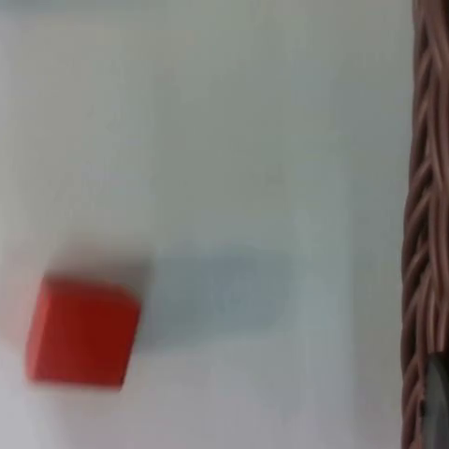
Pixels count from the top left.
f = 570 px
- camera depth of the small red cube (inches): 7
